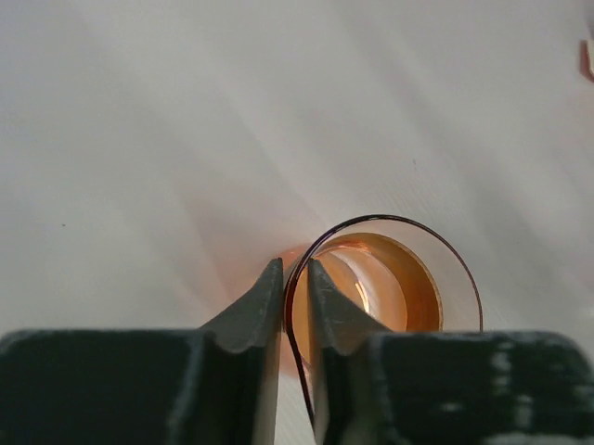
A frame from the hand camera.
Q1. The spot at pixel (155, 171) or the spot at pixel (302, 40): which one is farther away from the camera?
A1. The spot at pixel (302, 40).

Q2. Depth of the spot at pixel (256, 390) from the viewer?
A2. 61 millimeters.

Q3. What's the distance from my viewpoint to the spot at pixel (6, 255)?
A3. 214 millimeters.

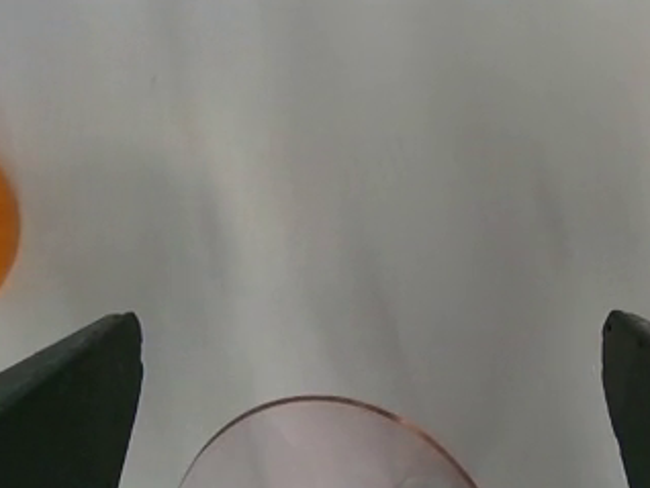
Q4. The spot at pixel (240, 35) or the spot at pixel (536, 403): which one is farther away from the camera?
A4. The spot at pixel (240, 35).

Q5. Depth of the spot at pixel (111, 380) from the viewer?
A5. 136 millimeters.

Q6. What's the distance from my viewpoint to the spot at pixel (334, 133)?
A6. 340 millimeters.

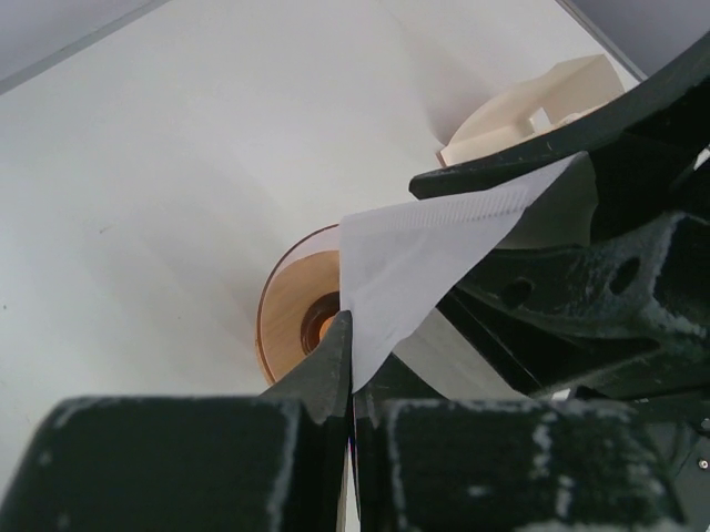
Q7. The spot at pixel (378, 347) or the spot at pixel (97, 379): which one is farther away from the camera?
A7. The spot at pixel (97, 379).

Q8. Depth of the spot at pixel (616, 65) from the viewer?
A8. 599 millimeters.

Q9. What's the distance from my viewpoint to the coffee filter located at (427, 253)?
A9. 126 millimeters.

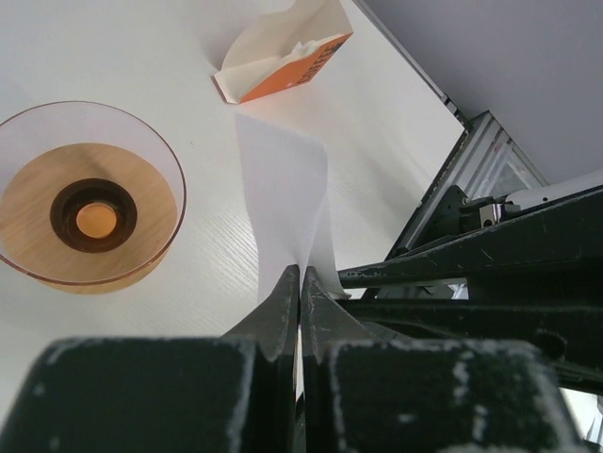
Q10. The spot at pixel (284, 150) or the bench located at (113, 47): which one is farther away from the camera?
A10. The bench located at (113, 47).

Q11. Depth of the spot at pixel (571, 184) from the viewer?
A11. 456 millimeters.

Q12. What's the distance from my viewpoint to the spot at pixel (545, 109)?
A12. 666 millimeters.

